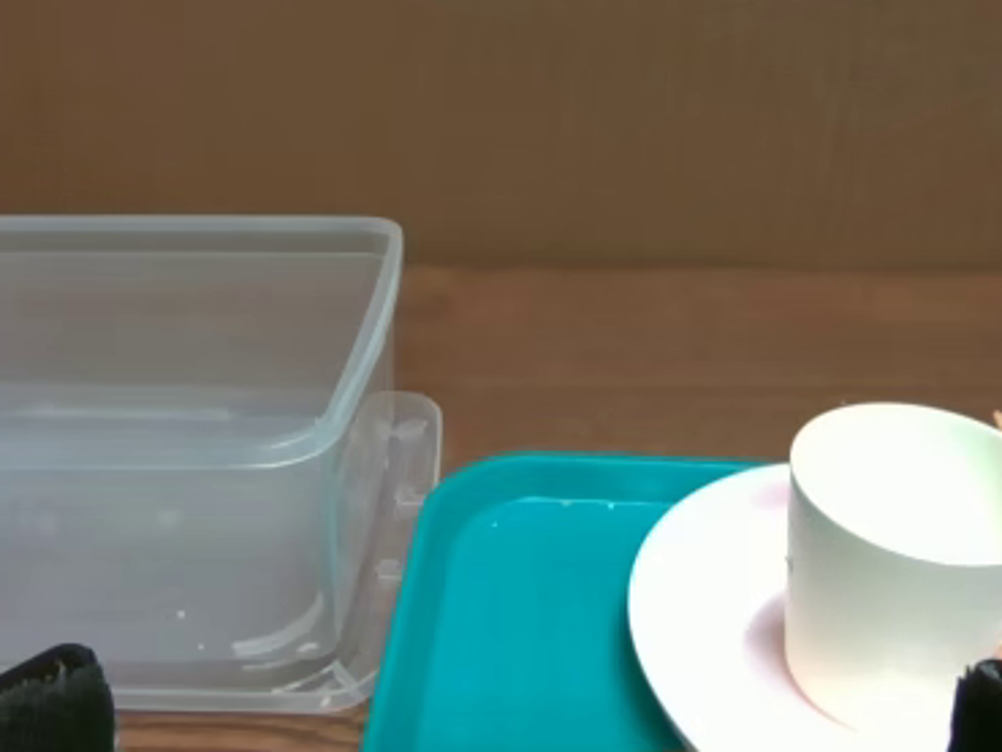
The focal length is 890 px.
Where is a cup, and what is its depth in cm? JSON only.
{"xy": [919, 557], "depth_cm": 22.6}
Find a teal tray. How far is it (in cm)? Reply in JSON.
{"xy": [509, 625], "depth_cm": 32.5}
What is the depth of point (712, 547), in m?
0.349
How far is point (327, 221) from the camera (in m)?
0.396
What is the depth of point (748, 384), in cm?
48.2
